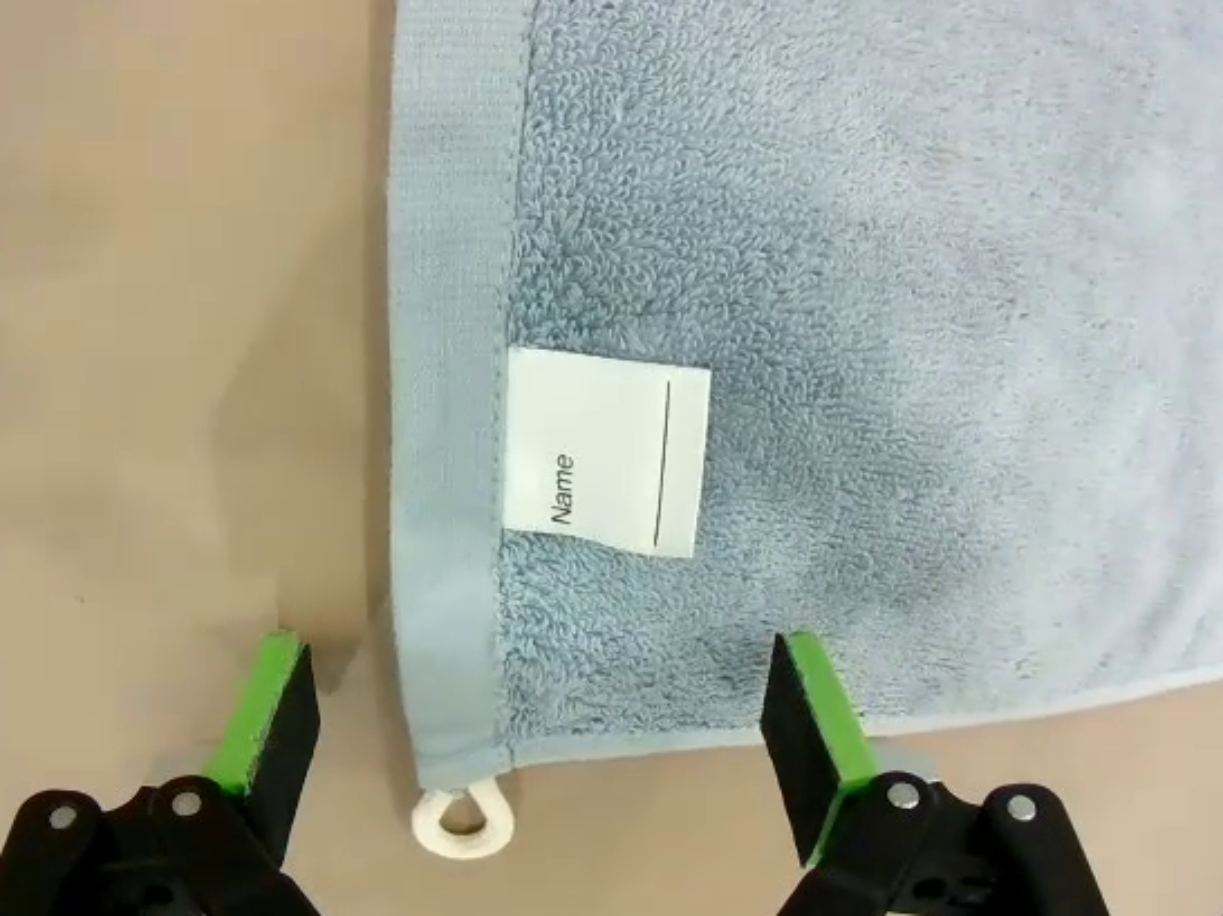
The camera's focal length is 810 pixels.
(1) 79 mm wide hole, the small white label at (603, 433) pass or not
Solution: Yes
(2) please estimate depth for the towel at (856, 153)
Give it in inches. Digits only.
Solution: 4.5
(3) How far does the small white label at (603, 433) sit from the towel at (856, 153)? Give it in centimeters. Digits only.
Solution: 6.2
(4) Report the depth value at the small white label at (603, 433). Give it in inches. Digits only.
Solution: 5.2
